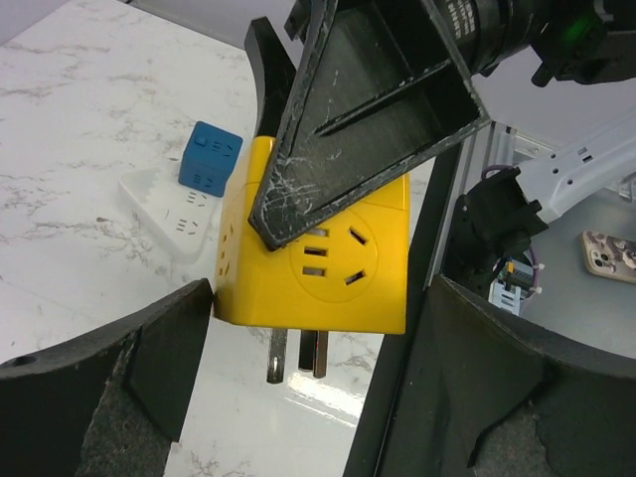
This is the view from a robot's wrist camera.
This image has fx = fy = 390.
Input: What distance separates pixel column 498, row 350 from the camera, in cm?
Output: about 9.0 centimeters
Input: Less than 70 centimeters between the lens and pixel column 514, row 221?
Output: yes
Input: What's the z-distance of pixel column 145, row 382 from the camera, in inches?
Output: about 3.7 inches
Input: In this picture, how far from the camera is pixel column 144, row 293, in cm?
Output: about 45.1 centimeters
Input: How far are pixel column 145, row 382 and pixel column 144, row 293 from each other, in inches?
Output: about 15.5 inches
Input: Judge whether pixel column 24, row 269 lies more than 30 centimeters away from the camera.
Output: yes
